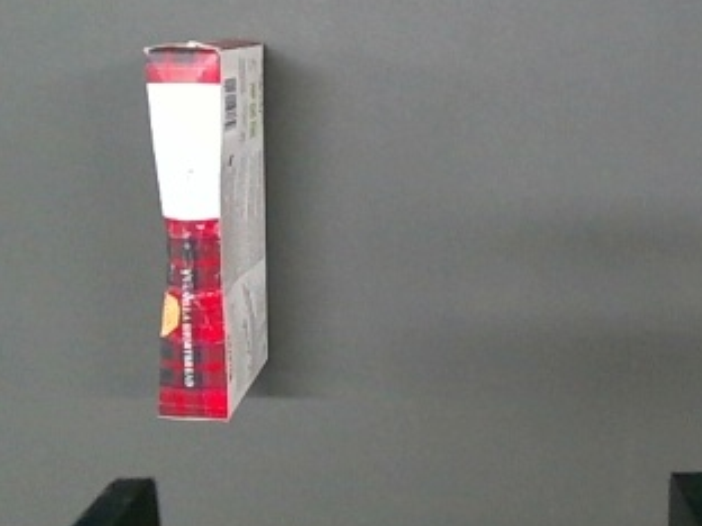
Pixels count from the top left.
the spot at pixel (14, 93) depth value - 0.558 meters
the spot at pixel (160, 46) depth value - 0.513 meters
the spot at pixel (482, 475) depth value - 0.587 meters
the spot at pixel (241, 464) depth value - 0.607 meters
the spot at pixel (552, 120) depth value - 0.521 meters
